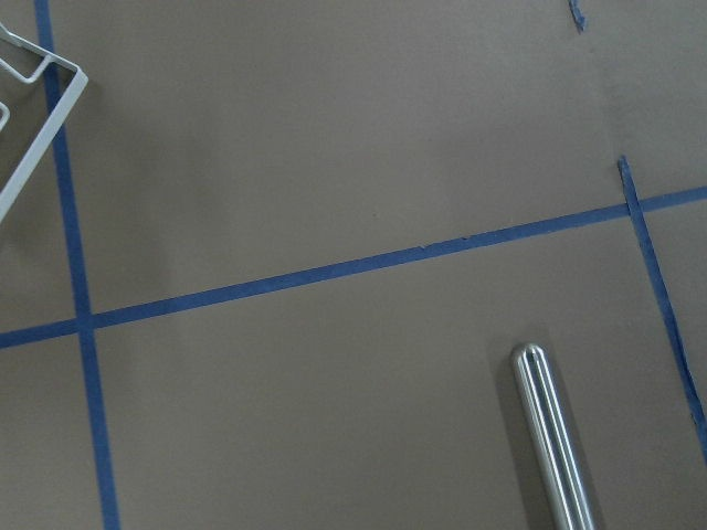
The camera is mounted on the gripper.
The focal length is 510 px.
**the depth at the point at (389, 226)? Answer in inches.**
14.1 in from the camera.

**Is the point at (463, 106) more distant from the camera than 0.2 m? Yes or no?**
Yes.

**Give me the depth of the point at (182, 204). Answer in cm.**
Its depth is about 34.8 cm.

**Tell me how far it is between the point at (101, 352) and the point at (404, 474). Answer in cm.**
It comes to 21.1 cm.

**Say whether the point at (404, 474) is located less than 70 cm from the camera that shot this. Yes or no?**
Yes.

